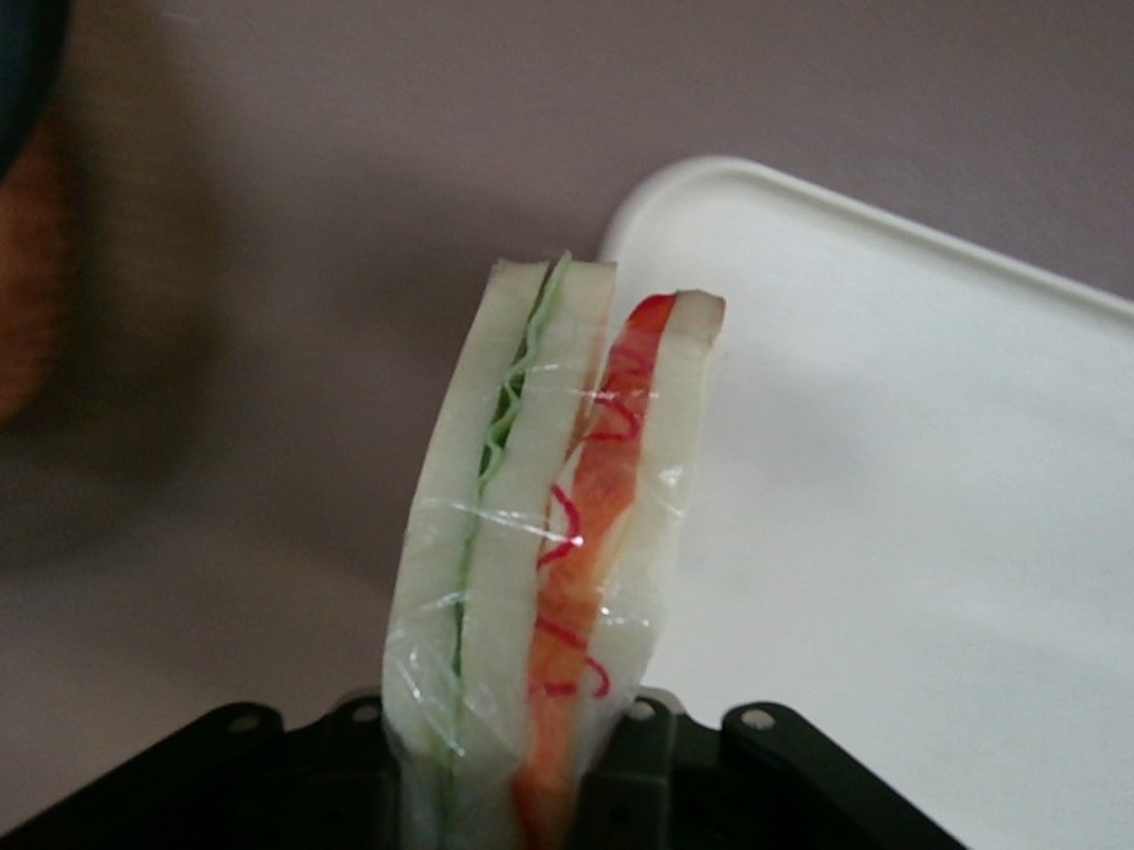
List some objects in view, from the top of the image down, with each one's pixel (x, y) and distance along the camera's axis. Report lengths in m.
1. brown round object: [36, 241]; 0.226 m
2. white plastic tray: [911, 519]; 0.235 m

